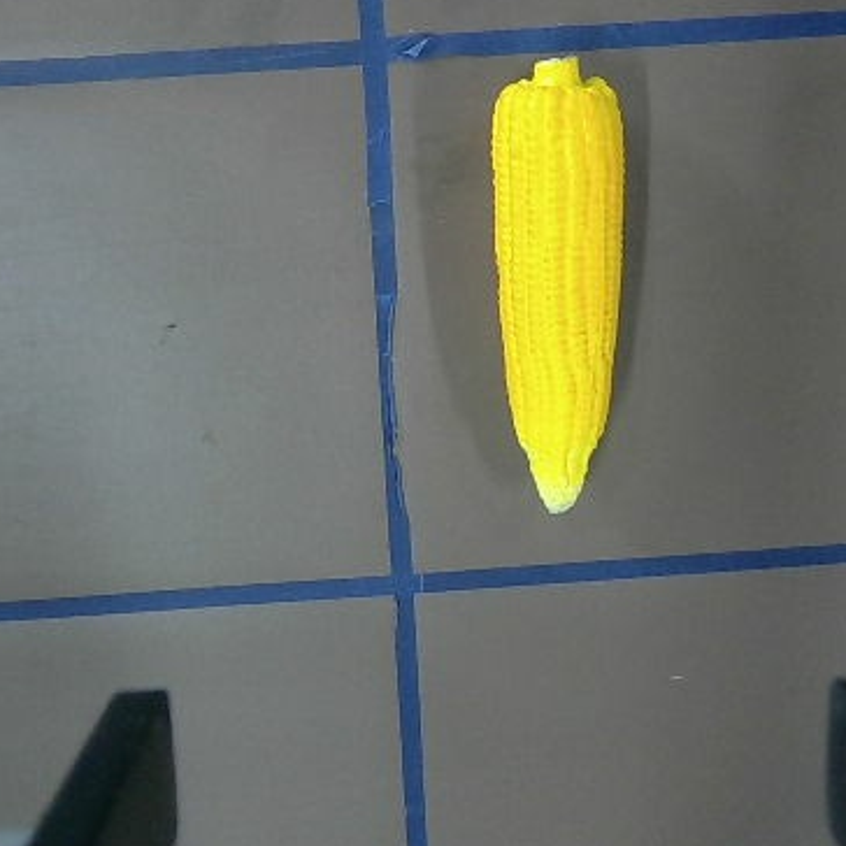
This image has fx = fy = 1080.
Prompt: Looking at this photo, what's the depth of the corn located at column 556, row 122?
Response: About 15.7 in from the camera.

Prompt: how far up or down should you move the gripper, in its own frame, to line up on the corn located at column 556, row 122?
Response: Nudge it 4.2 in up.

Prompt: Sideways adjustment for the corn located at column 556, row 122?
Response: Estimate: 1.5 in right.

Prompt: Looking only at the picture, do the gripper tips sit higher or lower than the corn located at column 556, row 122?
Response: In the picture, the gripper tips appear lower than the corn located at column 556, row 122.

